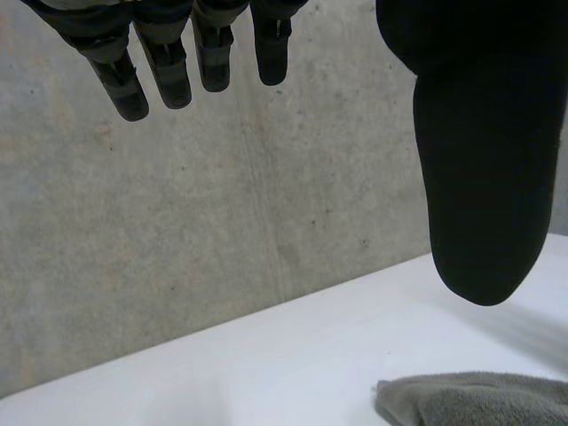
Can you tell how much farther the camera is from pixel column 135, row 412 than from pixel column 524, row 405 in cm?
20.6 cm
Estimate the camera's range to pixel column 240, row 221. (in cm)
68.7 cm
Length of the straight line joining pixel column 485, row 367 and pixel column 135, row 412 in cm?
48.9 cm
